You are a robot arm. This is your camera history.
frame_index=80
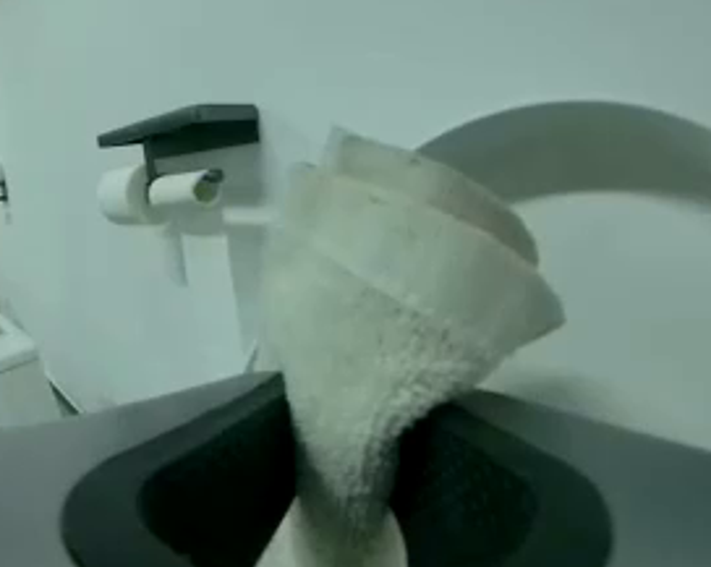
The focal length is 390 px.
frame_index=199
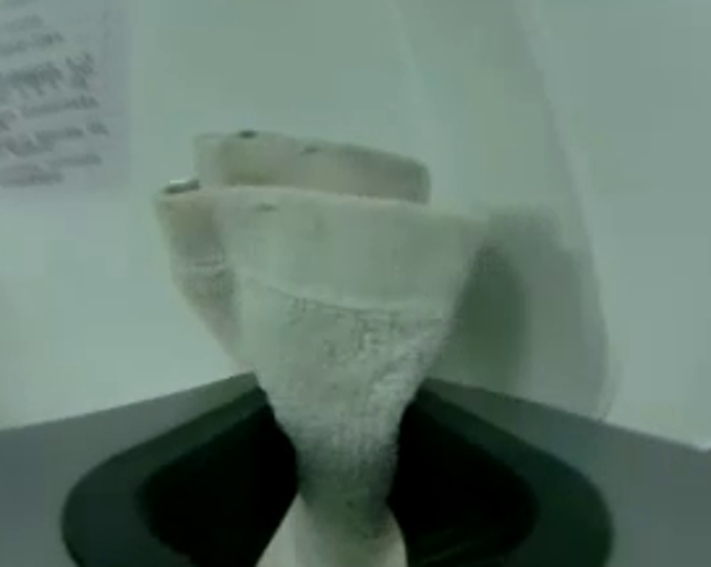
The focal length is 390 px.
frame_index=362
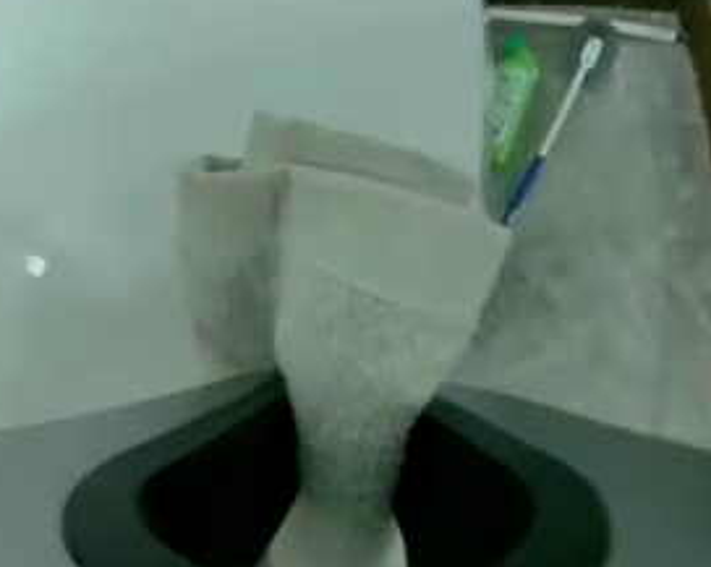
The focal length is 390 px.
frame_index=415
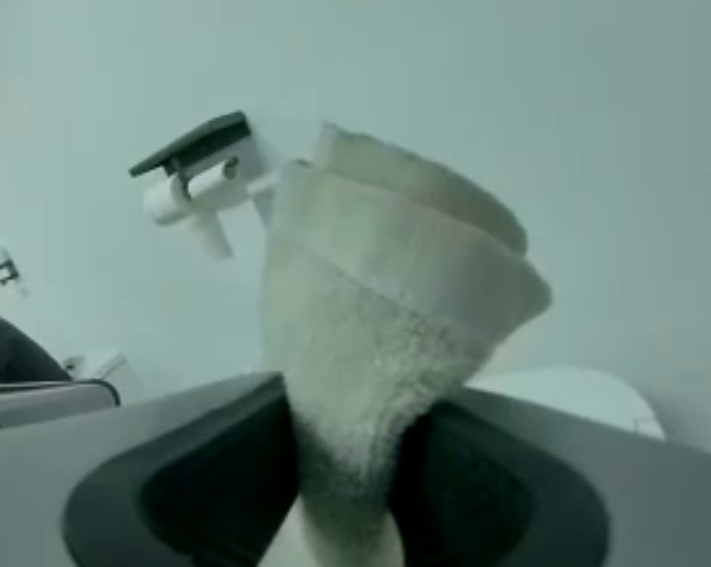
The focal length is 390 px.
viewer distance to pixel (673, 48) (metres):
0.374
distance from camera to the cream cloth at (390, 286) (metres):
0.082
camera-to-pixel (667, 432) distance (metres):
0.674
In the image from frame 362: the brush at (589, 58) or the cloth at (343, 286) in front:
cloth
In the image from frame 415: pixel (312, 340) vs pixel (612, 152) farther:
pixel (612, 152)
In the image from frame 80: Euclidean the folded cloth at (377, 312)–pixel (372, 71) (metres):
0.342
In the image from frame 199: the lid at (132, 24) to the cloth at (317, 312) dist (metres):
0.157
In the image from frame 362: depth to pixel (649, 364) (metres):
0.506
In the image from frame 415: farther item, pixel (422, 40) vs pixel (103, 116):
pixel (103, 116)
